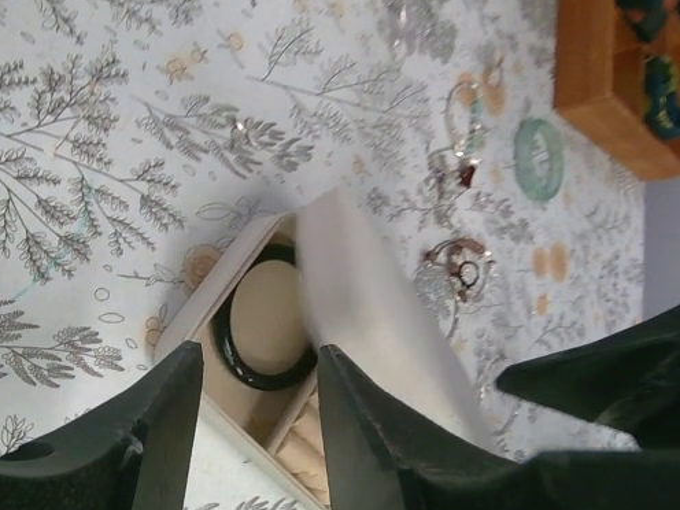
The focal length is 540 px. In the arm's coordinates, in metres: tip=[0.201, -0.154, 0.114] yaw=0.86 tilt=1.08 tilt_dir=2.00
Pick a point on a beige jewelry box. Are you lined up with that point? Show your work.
Beige jewelry box: at (362, 306)
Spot straight below the gripper: (104, 342)
Offset right in the image ≈ 0.092 m
Offset up in the image ≈ 0.016 m
Image right, in the arm's axes = (cos(yaw), sin(yaw)) = (cos(0.86), sin(0.86)) = (0.652, 0.758)
Image up, in the arm's axes = (-sin(yaw), cos(yaw)) = (-0.758, 0.652)
Move = offset right · image right + offset up · image up = 0.092 · (0.652, 0.758) + 0.016 · (-0.758, 0.652) = (0.048, 0.080) m
Target = tip + move = (0.201, -0.154) + (0.048, 0.080) = (0.249, -0.074) m
Length of the move = √(0.048² + 0.080²) = 0.093 m
Lined up (within 0.02 m)? 0.093 ≥ 0.02, so no
